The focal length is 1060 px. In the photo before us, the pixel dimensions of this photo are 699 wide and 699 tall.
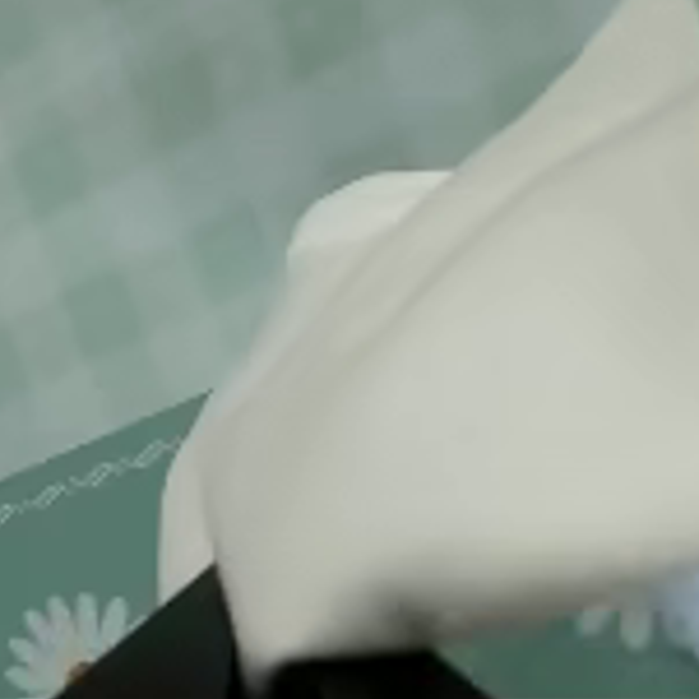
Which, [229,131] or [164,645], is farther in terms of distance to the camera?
[229,131]

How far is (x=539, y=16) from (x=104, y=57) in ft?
0.727

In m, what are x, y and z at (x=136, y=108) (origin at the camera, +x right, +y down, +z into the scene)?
(-0.112, -0.127, 0.554)

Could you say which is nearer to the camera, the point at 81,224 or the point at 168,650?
the point at 168,650

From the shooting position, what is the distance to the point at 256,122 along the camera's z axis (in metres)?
0.539

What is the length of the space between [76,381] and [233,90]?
0.187 m

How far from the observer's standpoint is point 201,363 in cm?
56.9

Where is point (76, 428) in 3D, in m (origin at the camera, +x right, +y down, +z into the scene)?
(-0.157, 0.045, 0.597)

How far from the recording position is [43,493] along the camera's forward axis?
610 millimetres

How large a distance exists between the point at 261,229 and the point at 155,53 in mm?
106

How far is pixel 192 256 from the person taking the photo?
0.561 meters

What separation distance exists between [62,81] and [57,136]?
2.9cm

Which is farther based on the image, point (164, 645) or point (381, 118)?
point (381, 118)

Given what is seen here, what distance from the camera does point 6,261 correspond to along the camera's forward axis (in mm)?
593

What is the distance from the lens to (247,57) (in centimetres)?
53.3

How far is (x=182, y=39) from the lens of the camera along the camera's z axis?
53.9 centimetres

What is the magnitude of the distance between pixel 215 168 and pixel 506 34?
0.520 feet

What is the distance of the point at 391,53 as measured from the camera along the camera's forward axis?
1.686 feet

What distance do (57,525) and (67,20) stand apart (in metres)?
0.284

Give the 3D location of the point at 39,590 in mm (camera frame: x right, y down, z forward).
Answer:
(-185, 144, 619)

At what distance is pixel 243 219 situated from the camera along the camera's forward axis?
55.0 cm
